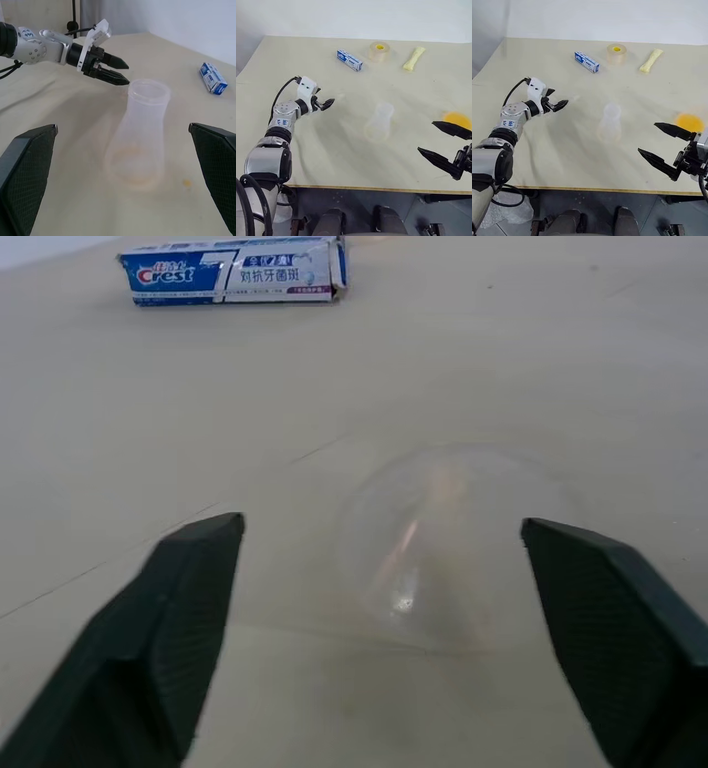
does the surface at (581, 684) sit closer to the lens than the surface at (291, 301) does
yes
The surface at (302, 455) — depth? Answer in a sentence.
The photo places the surface at (302, 455) at a depth of 175 mm.
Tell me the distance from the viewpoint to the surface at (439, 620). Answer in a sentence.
The distance from the camera to the surface at (439, 620) is 121 mm.
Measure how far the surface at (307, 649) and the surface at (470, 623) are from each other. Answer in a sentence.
The Euclidean distance from the surface at (307, 649) to the surface at (470, 623) measures 45 mm.
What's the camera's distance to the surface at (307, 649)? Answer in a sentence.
The surface at (307, 649) appears at a camera distance of 113 mm.
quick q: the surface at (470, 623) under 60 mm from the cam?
no
